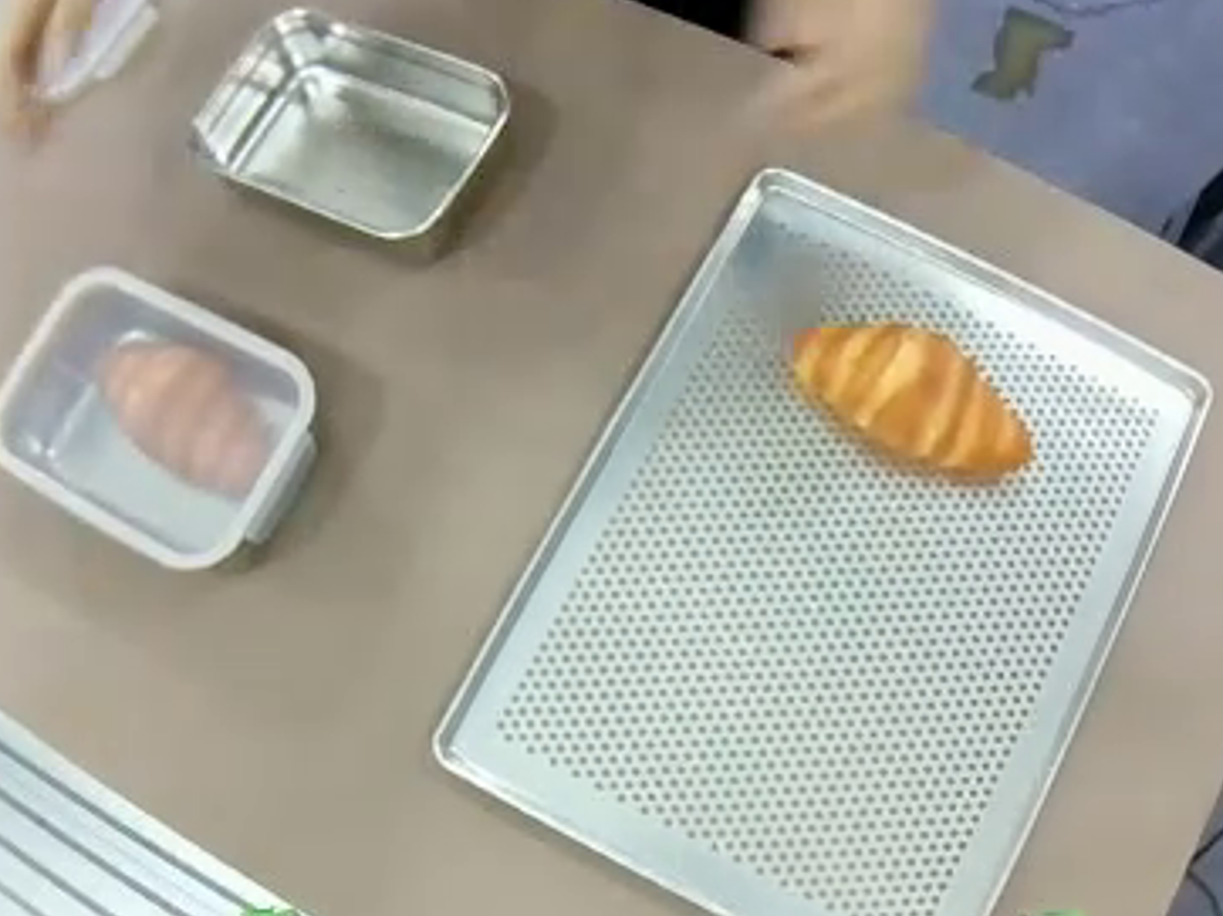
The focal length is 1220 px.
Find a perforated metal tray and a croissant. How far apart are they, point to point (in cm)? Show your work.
Perforated metal tray: at (782, 670), depth ≈ 66.1 cm
Croissant: at (896, 383), depth ≈ 64.4 cm
Offset across the image ≈ 16.7 cm
Depth offset = 66.1 − 64.4 = 1.7 cm
Straight-line distance = √(offset across the image² + depth offset²) = √(16.7² + 1.7²) = 16.8 cm
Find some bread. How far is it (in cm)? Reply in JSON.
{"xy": [173, 400], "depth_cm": 65.7}
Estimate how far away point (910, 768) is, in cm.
64.8
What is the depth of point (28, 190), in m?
0.742
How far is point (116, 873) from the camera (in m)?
0.780
